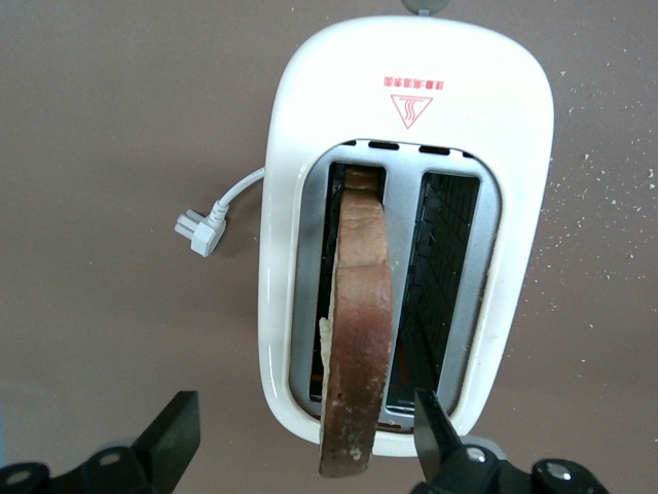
depth of the slice
I need it in inches. Answer in JSON.
Answer:
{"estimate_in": 4.8}
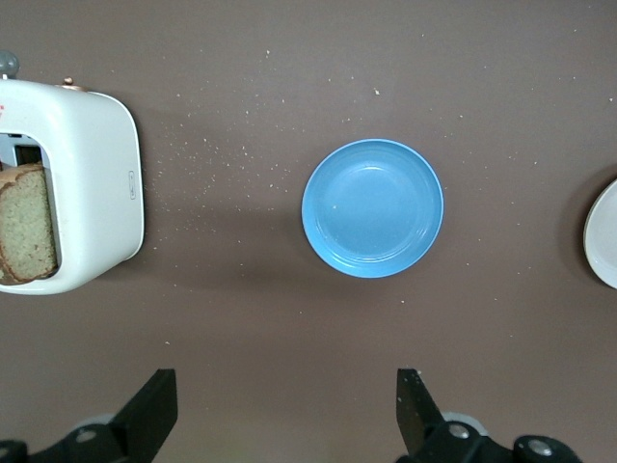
depth of the toaster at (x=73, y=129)
I need it in inches. Answer in JSON.
Answer:
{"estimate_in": 14.7}
